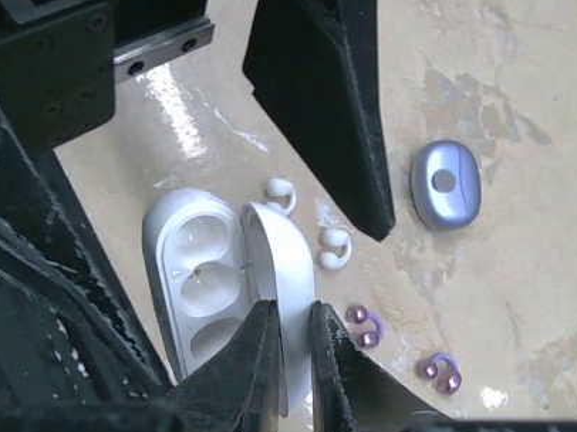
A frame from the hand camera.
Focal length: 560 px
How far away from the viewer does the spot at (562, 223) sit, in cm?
~42.9 centimetres.

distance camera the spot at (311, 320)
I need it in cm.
~13.2 centimetres.

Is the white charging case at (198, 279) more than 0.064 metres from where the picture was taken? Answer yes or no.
Yes.

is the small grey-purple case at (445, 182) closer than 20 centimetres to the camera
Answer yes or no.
No.

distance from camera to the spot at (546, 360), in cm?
~40.6 centimetres.

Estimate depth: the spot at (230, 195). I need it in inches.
~14.6 inches.

